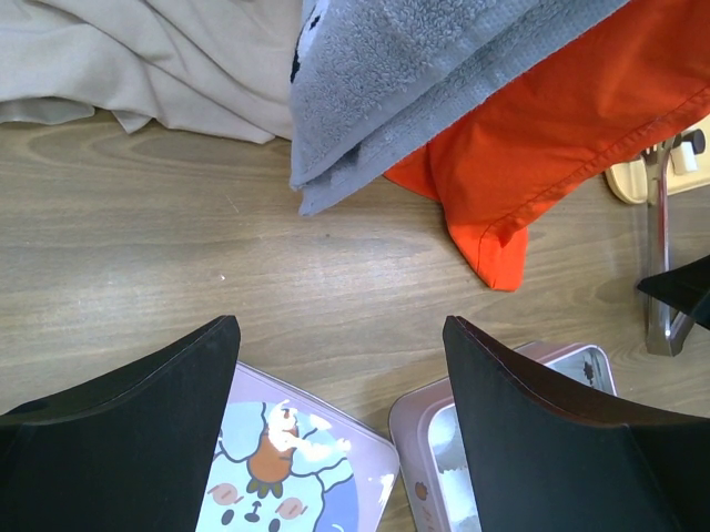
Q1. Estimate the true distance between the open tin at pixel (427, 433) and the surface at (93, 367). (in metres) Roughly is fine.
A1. About 0.22 meters.

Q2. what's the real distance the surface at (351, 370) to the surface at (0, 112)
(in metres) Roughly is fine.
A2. About 0.28 meters.

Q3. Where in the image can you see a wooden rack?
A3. Not in frame.

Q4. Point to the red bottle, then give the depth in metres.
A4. Not found.

